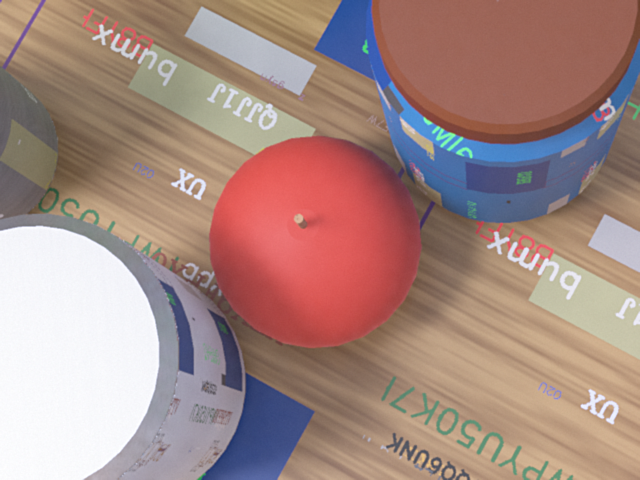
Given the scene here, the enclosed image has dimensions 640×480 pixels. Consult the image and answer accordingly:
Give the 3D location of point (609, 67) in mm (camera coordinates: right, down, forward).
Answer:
(69, -41, 342)

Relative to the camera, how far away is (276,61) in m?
0.473

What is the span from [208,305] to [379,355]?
6.0 centimetres

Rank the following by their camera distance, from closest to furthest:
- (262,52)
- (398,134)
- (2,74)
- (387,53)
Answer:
(387,53)
(398,134)
(2,74)
(262,52)

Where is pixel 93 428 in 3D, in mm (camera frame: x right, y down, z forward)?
(-55, 46, 348)

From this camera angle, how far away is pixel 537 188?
1.315ft

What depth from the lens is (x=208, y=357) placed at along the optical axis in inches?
15.43

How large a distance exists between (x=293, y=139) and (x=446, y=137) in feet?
0.242

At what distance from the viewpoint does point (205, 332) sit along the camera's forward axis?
0.395m

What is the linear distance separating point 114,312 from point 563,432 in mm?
161

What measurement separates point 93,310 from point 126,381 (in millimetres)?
20

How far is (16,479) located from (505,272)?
0.176 m

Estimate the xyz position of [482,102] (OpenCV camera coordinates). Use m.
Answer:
(0.039, -0.033, 0.344)

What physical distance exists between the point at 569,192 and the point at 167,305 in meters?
0.139

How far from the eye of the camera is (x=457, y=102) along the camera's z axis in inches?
13.59

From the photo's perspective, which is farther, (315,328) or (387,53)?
(315,328)

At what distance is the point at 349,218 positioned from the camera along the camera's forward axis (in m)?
0.403

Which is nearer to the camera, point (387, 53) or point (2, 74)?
point (387, 53)

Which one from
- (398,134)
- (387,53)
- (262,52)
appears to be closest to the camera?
(387,53)

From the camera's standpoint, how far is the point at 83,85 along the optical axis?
479 millimetres

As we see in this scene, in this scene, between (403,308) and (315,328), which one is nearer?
(315,328)

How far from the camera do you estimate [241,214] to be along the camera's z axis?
410 millimetres

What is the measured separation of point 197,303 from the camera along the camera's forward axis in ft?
1.333
